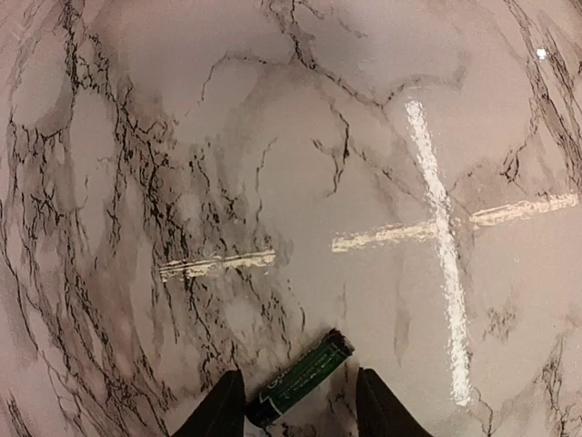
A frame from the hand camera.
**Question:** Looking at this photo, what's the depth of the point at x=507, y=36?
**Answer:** About 106mm

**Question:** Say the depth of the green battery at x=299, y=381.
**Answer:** About 86mm

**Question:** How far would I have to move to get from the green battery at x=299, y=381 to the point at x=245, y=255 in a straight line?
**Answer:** About 44mm

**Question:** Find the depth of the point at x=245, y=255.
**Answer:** About 100mm

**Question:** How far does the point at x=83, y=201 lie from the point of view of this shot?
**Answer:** About 104mm

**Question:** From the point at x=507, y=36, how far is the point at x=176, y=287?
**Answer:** About 184mm

